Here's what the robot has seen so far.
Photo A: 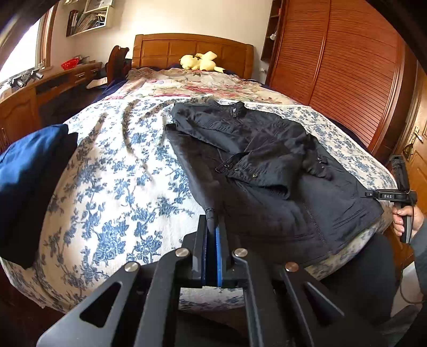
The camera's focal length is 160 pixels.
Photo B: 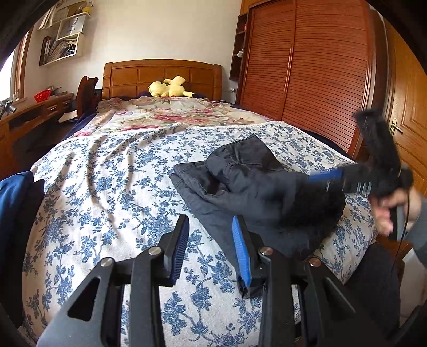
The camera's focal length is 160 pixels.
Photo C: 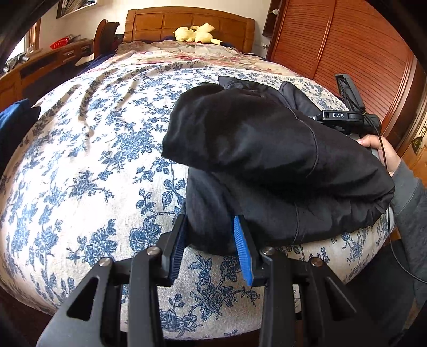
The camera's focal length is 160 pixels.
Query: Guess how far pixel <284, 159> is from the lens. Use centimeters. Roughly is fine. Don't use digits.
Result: ten centimetres
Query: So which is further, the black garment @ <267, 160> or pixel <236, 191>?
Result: pixel <236, 191>
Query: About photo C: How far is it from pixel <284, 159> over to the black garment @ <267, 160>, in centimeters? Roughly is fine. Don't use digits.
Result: one centimetre
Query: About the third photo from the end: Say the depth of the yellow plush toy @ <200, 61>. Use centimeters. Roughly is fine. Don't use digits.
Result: one hundred forty-two centimetres
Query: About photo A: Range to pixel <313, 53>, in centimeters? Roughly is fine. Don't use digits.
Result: eighty-seven centimetres
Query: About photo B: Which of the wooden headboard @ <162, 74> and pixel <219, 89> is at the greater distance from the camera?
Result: pixel <219, 89>
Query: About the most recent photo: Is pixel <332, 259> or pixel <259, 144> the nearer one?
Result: pixel <259, 144>
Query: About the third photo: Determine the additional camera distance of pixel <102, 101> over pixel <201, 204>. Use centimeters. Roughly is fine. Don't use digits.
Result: sixteen centimetres
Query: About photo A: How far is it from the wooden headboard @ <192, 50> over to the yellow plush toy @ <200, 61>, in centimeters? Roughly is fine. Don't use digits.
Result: twenty-three centimetres
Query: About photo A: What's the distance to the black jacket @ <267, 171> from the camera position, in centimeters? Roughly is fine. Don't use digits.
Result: twenty-nine centimetres
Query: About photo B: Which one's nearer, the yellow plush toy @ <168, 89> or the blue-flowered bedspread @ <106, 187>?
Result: the blue-flowered bedspread
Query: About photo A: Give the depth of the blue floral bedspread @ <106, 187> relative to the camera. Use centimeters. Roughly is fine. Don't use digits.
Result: twenty-five centimetres
